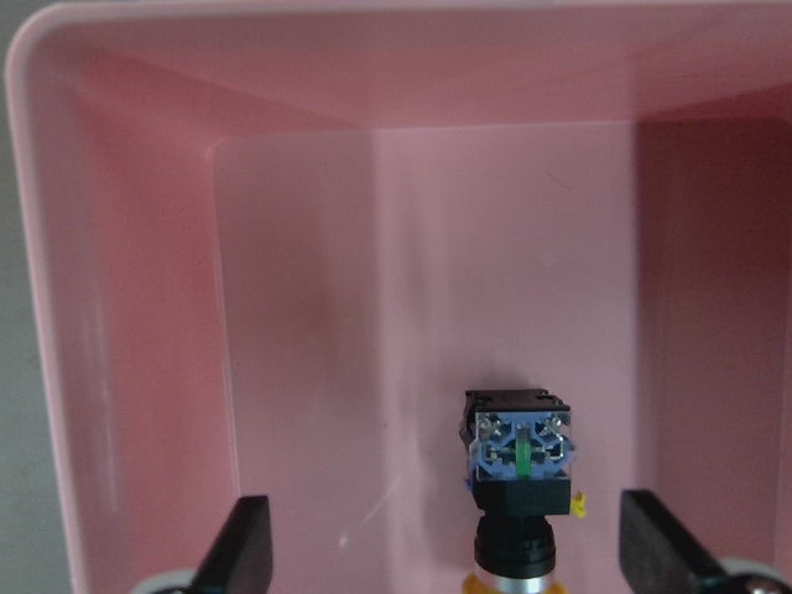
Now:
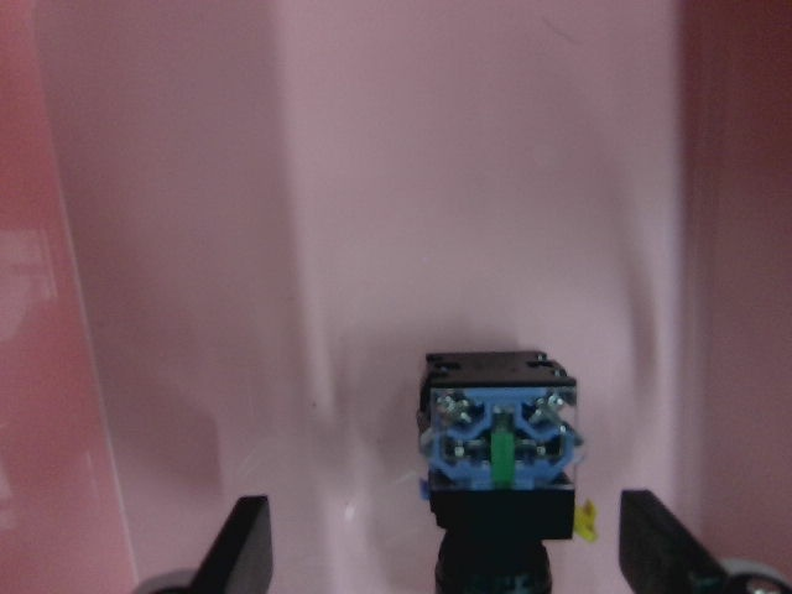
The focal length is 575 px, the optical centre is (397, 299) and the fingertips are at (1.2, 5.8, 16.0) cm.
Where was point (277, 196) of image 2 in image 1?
[370, 276]
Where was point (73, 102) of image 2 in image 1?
[235, 211]
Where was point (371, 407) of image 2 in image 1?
[426, 427]
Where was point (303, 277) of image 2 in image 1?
[384, 333]
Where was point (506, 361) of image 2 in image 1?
[522, 395]
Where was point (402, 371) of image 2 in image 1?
[448, 403]
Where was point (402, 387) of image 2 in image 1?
[448, 414]
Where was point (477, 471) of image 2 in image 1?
[506, 468]
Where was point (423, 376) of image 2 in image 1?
[465, 406]
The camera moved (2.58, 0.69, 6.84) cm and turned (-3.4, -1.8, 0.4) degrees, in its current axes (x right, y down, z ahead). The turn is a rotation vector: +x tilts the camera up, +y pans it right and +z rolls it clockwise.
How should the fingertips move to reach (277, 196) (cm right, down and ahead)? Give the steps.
Same point in image 1: (370, 276)
Lens distortion: small
With the camera's turn undone = (370, 276) rotated by (3.4, 1.8, -0.4) degrees = (388, 242)
Shift in x = 388 - 277 = 111 px
Pixels from centre = 388 - 397 = -9 px
Depth = (focal length * move right - pixels from centre * move ahead) / shift = (575 * 2.58 - (-9) * 6.84) / 111 = (1483.5 - (-61.56)) / 111 = 1545.06 / 111 = 13.9 cm
Right of the camera = (x - centre x) * depth / focal length = (277 - 397) * 13.9 / 575 = -2.9 cm
Down from the camera = (y - centre y) * depth / focal length = (196 - 299) * 13.9 / 575 = -2.5 cm
Offset = (right, down, depth) - fingertips = (-2.9, -2.5, 13.9) - (1.2, 5.8, 16.0) = (-4.1, -8.3, -2.1) cm
Between the fingers? no
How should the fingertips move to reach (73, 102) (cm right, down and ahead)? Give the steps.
Same point in image 1: (235, 211)
Lens distortion: small
With the camera's turn undone = (235, 211) rotated by (3.4, 1.8, -0.4) degrees = (252, 178)
Shift in x = 252 - 73 = 179 px
Pixels from centre = 252 - 397 = -145 px
Depth = (focal length * move right - pixels from centre * move ahead) / shift = (575 * 2.58 - (-145) * 6.84) / 179 = (1483.5 - (-991.8)) / 179 = 2475.3 / 179 = 13.8 cm
Right of the camera = (x - centre x) * depth / focal length = (73 - 397) * 13.8 / 575 = -7.8 cm
Down from the camera = (y - centre y) * depth / focal length = (102 - 299) * 13.8 / 575 = -4.7 cm
Offset = (right, down, depth) - fingertips = (-7.8, -4.7, 13.8) - (1.2, 5.8, 16.0) = (-9.0, -10.5, -2.2) cm
Between the fingers? no
